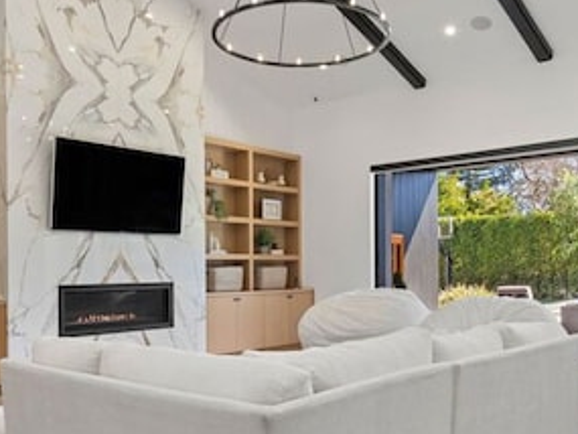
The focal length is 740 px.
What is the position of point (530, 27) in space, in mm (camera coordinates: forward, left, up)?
(7496, -2500, 1963)

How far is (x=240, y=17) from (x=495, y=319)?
5122 millimetres

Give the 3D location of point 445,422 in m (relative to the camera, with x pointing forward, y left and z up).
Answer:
(3.16, -0.66, -0.86)

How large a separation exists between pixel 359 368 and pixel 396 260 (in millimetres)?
7595

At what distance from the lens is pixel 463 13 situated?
7.68 m

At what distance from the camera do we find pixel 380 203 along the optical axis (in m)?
9.93

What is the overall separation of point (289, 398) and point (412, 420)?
0.66m

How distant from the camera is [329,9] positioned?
317 inches

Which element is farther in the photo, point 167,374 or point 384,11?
point 384,11

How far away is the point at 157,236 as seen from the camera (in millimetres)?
8061

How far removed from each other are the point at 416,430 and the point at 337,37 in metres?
6.27

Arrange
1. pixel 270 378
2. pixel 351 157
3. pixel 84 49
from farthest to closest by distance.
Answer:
pixel 351 157 > pixel 84 49 > pixel 270 378

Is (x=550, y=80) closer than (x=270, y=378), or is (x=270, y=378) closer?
(x=270, y=378)

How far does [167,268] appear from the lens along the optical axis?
814 cm

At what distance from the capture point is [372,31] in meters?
8.07

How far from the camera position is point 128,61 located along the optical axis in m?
7.89

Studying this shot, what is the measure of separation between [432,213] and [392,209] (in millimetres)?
1129

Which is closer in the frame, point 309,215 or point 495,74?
point 495,74

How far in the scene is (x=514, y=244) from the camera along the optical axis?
12.6 m

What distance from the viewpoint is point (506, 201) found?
14.0m

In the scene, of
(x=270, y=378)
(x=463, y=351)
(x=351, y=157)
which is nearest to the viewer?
(x=270, y=378)

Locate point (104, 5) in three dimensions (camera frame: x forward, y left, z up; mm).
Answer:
(7678, 1917, 2211)

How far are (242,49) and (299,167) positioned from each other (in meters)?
2.01
